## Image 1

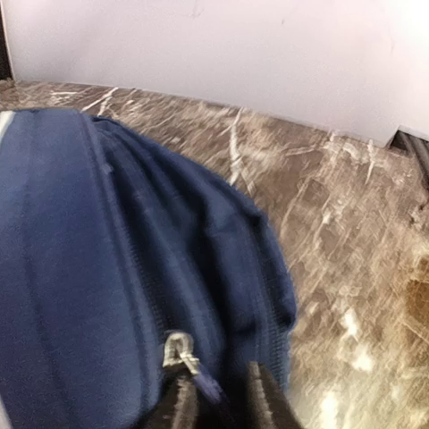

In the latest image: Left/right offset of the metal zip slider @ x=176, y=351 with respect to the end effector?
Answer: 0.6 inches to the left
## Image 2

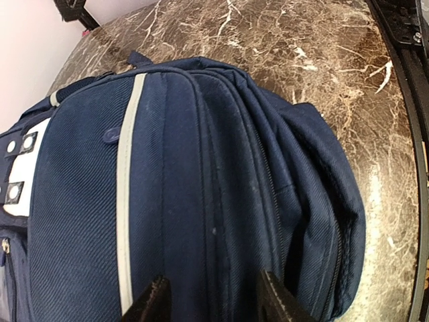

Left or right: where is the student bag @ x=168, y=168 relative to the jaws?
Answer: left
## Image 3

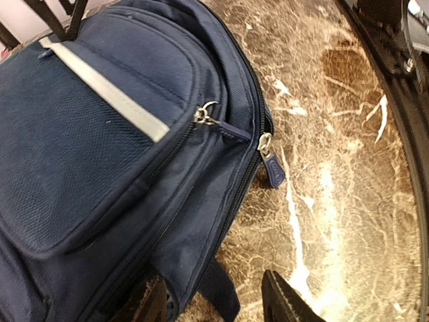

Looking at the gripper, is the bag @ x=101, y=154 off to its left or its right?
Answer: left
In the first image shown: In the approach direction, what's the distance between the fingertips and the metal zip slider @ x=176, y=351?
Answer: 0.3 inches
